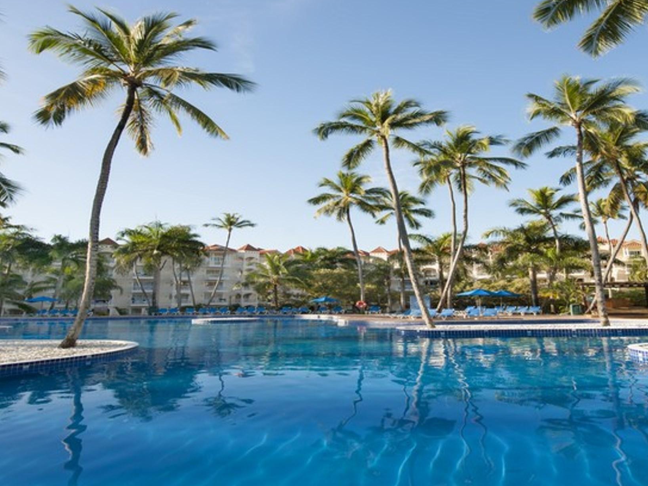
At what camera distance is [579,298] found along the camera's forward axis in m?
32.9

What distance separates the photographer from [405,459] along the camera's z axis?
5087mm

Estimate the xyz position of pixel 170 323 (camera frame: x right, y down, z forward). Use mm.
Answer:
(-10451, 5459, 35524)

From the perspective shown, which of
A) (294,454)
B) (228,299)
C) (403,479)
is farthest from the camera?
(228,299)

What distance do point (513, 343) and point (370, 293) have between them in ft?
122

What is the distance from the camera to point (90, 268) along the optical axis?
1415 centimetres

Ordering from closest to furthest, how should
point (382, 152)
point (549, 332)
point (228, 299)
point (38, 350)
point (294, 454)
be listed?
point (294, 454)
point (38, 350)
point (549, 332)
point (382, 152)
point (228, 299)

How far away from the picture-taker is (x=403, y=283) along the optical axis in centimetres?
5758

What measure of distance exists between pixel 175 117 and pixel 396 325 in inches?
560

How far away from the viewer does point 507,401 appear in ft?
24.5

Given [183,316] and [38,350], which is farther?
[183,316]

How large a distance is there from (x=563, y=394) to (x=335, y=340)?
12.4 metres

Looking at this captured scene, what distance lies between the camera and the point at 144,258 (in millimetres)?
46987

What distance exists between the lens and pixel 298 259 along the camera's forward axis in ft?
178

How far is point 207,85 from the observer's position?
1506 cm

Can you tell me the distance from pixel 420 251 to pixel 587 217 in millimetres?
25721

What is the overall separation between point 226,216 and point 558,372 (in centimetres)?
4308

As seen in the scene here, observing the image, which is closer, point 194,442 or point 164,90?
point 194,442

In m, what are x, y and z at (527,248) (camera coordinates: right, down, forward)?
(16.01, 0.42, 36.46)

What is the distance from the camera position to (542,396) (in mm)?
7695

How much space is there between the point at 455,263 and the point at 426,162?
555cm

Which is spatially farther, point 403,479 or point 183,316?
point 183,316

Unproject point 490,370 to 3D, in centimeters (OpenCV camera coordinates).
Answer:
(374, 283, 1063)
